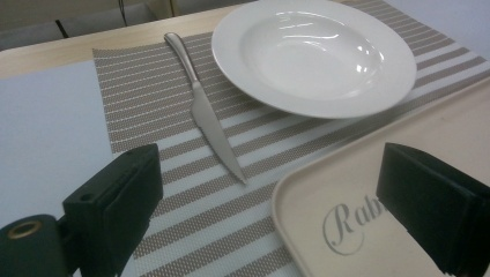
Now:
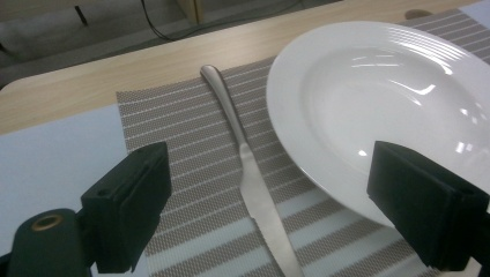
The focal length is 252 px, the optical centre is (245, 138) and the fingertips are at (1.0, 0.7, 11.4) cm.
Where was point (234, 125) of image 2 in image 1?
[189, 70]
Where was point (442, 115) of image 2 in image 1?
[345, 53]
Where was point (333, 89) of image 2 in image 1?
[266, 44]
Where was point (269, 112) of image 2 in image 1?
[216, 59]
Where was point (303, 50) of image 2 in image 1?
[241, 16]
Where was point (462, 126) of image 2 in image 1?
[359, 57]
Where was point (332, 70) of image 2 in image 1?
[264, 31]
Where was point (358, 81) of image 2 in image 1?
[284, 38]
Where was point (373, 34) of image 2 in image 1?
[292, 3]
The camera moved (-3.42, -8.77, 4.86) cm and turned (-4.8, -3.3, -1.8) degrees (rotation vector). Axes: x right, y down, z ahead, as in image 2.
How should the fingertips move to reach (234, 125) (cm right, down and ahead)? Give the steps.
In image 1: (189, 70)
Lens distortion: small
Without the rotation = (189, 70) rotated by (4.8, 3.3, 1.8) degrees = (205, 46)
Shift in y = 46 - 125 = -79 px
Pixels from centre = 46 - 138 = -92 px
Depth = (focal length × move down - pixels from centre × move ahead) / shift = (252 × (-8.77) - (-92) × 4.86) / (-79) = (-2210.04 - (-447.12)) / (-79) = -1762.92 / (-79) = 22.3 cm
Right of the camera = (x - centre x) × depth / focal length = (234 - 245) × 22.3 / 252 = -1.0 cm
Down from the camera = (y - centre y) × depth / focal length = (125 - 138) × 22.3 / 252 = -1.2 cm
From the fingertips = (right, down, depth) - fingertips = (-1.0, -1.2, 22.3) - (1.0, 0.7, 11.4) = (-2.0, -1.9, 10.9) cm
Is that point where the fingertips would close? no
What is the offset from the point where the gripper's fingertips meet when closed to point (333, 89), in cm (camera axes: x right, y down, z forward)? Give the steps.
In image 1: (266, 44)
Lens distortion: small
Without the rotation = (266, 44) rotated by (4.8, 3.3, 1.8) degrees = (285, 19)
Shift in y = 19 - 89 = -70 px
Pixels from centre = 19 - 138 = -119 px
Depth = (focal length × move down - pixels from centre × move ahead) / shift = (252 × (-8.77) - (-119) × 4.86) / (-70) = (-2210.04 - (-578.34)) / (-70) = -1631.7 / (-70) = 23.3 cm
Right of the camera = (x - centre x) × depth / focal length = (333 - 245) × 23.3 / 252 = 8.1 cm
Down from the camera = (y - centre y) × depth / focal length = (89 - 138) × 23.3 / 252 = -4.5 cm
From the fingertips = (right, down, depth) - fingertips = (8.1, -4.5, 23.3) - (1.0, 0.7, 11.4) = (7.1, -5.2, 11.9) cm
Is that point where the fingertips would close? no
